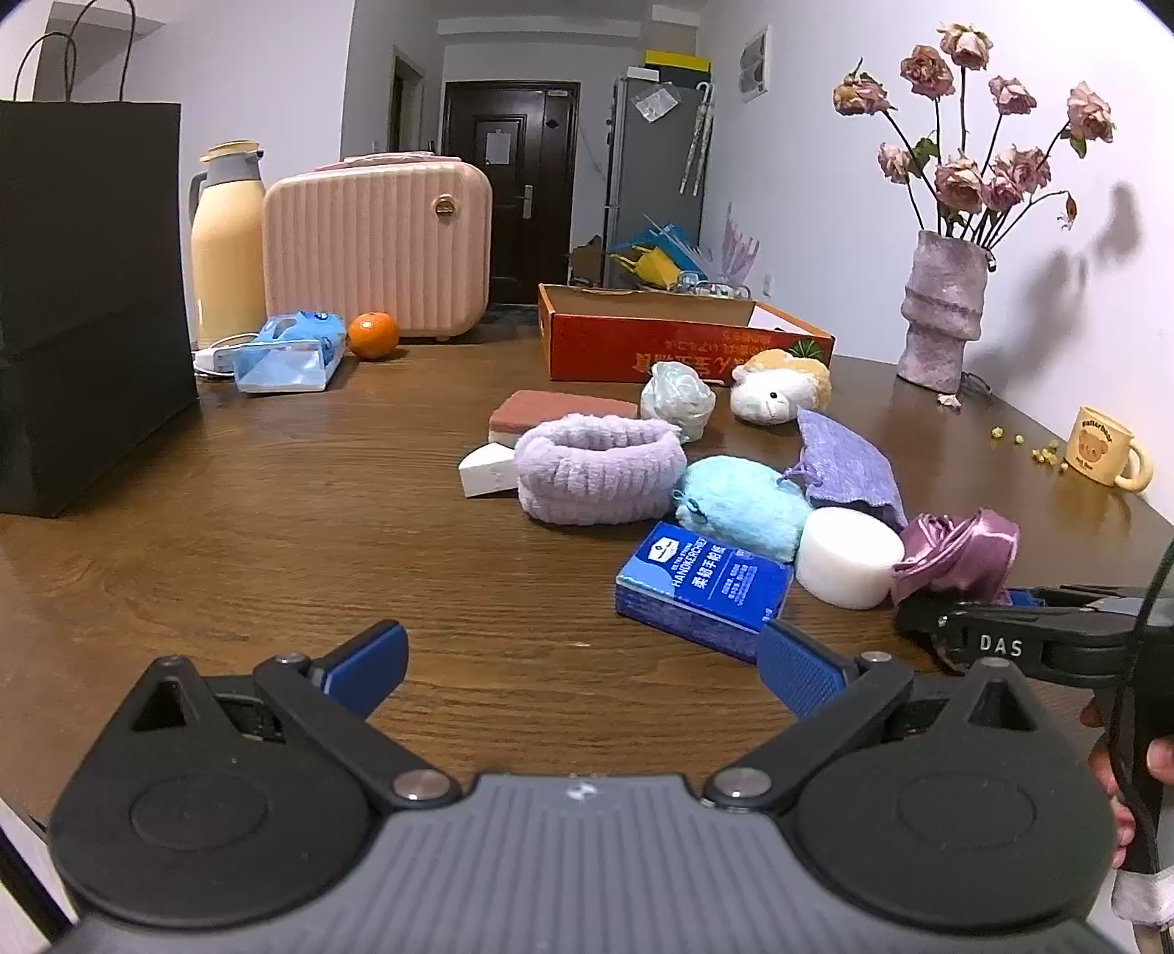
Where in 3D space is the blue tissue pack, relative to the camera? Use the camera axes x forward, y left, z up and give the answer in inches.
(9.6, -2.2, -1.6)
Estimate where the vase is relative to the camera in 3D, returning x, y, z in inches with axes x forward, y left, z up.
(25.5, -21.0, 10.0)
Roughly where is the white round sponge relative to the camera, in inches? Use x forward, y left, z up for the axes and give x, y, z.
(10.1, -5.3, -1.4)
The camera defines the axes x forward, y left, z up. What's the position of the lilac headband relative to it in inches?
(11.5, -0.3, 0.4)
